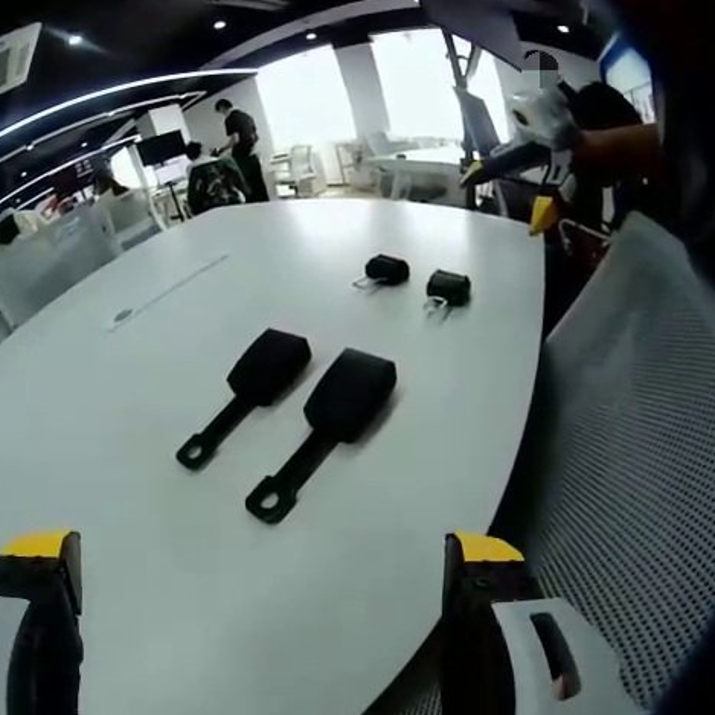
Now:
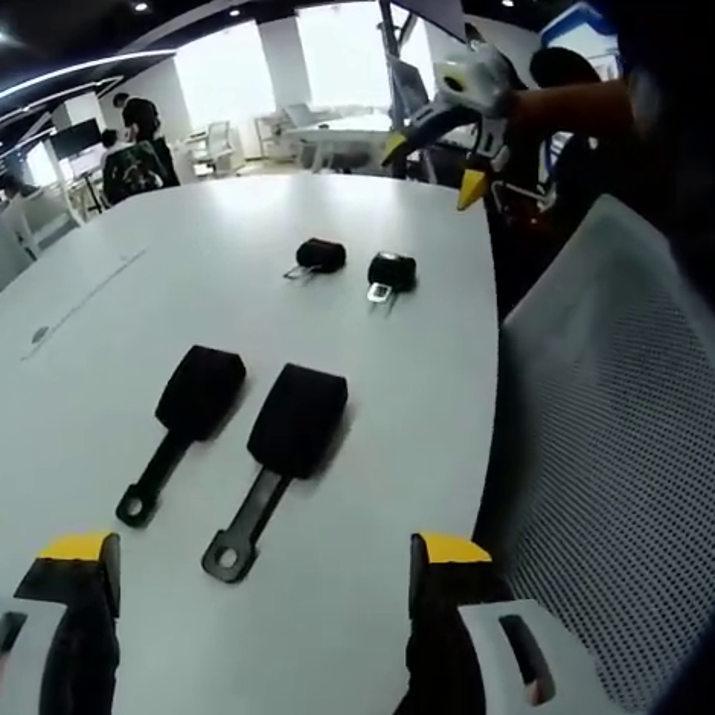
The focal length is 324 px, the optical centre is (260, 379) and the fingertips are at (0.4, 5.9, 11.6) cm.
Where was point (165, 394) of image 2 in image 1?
[237, 365]
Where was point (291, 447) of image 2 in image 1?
[341, 416]
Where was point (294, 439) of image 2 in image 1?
[345, 410]
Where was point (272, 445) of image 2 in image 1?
[324, 413]
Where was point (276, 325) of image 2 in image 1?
[342, 323]
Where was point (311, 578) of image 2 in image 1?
[344, 528]
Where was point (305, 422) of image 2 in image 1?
[356, 392]
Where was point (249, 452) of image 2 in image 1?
[304, 415]
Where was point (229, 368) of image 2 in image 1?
[297, 349]
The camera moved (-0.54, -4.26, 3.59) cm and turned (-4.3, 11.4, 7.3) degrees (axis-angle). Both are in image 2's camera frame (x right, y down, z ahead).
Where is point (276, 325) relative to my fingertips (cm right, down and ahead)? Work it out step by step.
Same point in image 1: (342, 323)
Lens distortion: too large to triangulate
Estimated depth ≈ 31.8 cm
Right of the camera = (x - centre x) * depth / focal length = (276 - 260) * 31.8 / 324 = 1.6 cm
Down from the camera = (y - centre y) * depth / focal length = (325 - 379) * 31.8 / 324 = -5.3 cm
From the fingertips = (right, down, depth) - fingertips = (1.6, -5.3, 31.8) - (0.4, 5.9, 11.6) = (1.2, -11.2, 20.2) cm
Would closing now pinch that exact spot? no
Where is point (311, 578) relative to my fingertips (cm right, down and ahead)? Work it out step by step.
Same point in image 1: (344, 528)
Lens distortion: too large to triangulate
Estimated depth ≈ 16.5 cm
Right of the camera ≈ 3.0 cm
Down from the camera ≈ 11.9 cm
From the fingertips = (right, down, depth) - fingertips = (3.0, 11.9, 16.5) - (0.4, 5.9, 11.6) = (2.6, 6.0, 4.9) cm
Would closing now pinch that exact spot? no
